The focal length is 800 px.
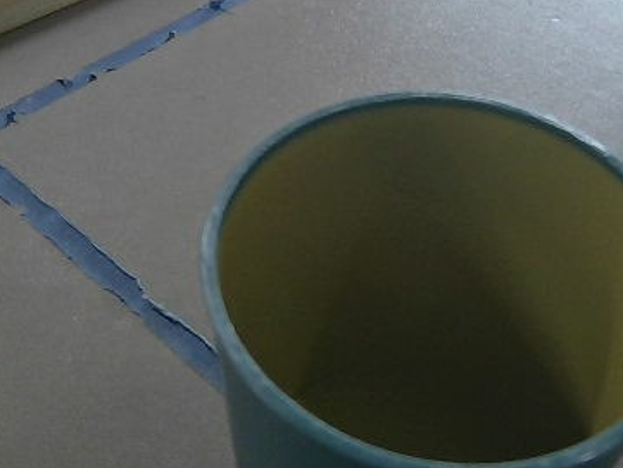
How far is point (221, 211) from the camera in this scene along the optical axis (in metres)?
0.138

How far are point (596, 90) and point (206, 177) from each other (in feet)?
0.535

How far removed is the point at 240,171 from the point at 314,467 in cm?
5.3

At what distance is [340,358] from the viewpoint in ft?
0.688

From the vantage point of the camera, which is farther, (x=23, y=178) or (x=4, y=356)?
(x=23, y=178)

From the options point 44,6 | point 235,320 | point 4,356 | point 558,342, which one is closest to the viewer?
point 235,320

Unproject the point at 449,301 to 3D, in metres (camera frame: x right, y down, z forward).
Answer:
(0.033, 0.016, 0.194)

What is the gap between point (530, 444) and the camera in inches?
7.85

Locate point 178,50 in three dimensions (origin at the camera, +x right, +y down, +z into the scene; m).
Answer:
(-0.055, -0.076, 0.333)

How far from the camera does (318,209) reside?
16.9 centimetres

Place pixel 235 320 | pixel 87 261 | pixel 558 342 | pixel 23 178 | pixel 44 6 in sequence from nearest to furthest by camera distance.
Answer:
pixel 235 320 < pixel 558 342 < pixel 87 261 < pixel 23 178 < pixel 44 6

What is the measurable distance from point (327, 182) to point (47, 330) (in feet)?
0.378

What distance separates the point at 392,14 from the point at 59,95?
0.147 m

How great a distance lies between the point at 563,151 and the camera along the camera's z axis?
15.5 cm

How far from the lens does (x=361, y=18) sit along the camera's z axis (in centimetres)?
35.4

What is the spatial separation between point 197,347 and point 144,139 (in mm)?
96

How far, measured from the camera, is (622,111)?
315 millimetres

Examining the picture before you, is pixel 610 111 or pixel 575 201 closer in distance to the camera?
pixel 575 201

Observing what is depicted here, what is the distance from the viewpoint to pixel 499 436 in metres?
0.206

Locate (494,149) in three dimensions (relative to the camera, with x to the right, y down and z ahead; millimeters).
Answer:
(38, -17, 163)

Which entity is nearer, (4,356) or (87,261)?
(4,356)

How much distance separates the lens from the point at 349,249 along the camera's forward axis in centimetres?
18.2

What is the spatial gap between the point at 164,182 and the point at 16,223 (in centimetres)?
5.0
